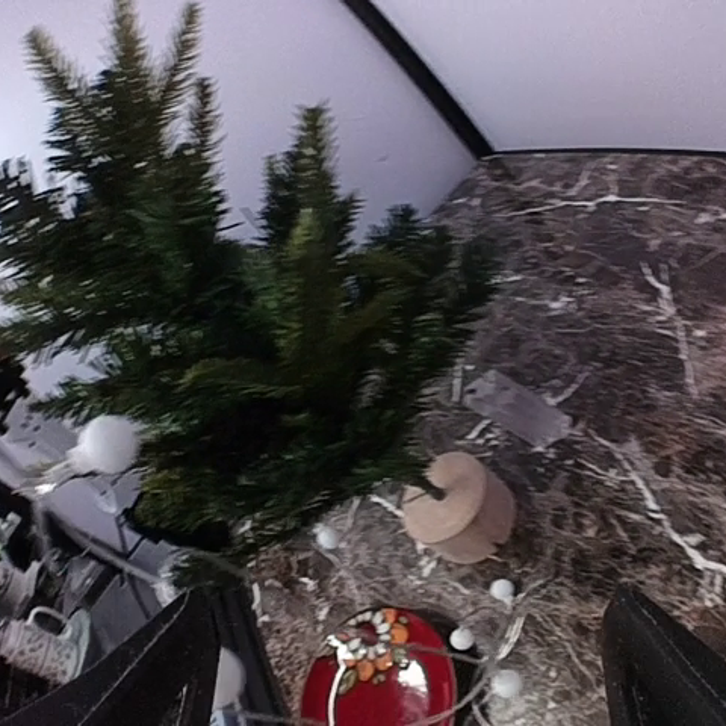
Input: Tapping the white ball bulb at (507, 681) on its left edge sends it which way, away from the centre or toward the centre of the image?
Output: away from the centre
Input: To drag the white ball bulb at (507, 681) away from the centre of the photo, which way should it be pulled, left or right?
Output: right
